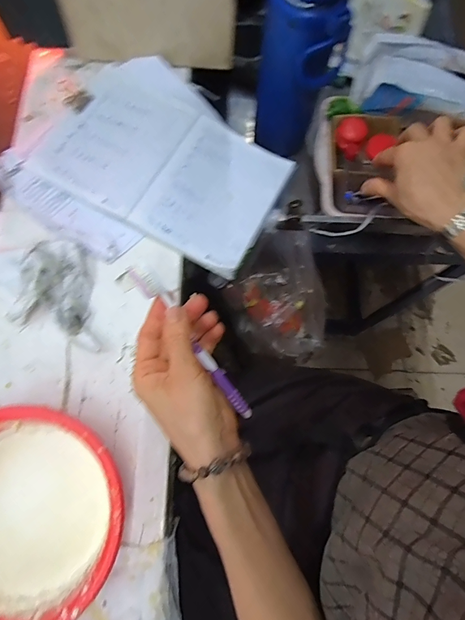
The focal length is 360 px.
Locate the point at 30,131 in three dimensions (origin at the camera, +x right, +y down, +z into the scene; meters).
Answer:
(-0.276, -0.244, 0.490)

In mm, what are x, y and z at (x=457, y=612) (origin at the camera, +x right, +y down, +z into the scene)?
(106, 142, 168)

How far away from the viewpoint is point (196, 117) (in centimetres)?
52.2

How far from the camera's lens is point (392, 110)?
1.760ft

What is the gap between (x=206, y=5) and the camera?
46.0 cm

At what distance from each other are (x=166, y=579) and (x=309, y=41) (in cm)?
63.1

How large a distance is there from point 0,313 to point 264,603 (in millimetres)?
399

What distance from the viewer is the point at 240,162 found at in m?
0.51

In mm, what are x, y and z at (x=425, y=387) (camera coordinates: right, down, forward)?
(639, 257, 1186)

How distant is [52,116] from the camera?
0.50 metres

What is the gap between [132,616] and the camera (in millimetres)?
356

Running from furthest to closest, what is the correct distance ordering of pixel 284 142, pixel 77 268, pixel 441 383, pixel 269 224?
pixel 441 383
pixel 284 142
pixel 269 224
pixel 77 268

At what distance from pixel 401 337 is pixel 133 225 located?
1.07 metres

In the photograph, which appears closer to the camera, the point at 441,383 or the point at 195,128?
the point at 195,128

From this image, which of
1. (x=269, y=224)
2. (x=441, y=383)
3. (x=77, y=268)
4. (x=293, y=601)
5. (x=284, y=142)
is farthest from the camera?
(x=441, y=383)

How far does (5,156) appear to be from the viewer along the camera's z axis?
0.47m

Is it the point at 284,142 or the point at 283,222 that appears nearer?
the point at 283,222

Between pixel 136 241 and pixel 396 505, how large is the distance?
1.289 ft

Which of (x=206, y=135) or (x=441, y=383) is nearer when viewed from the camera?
(x=206, y=135)

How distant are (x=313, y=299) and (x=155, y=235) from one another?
0.30m

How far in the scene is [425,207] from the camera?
0.39m

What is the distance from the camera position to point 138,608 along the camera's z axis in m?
0.36

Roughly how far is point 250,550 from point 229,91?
71.7 centimetres
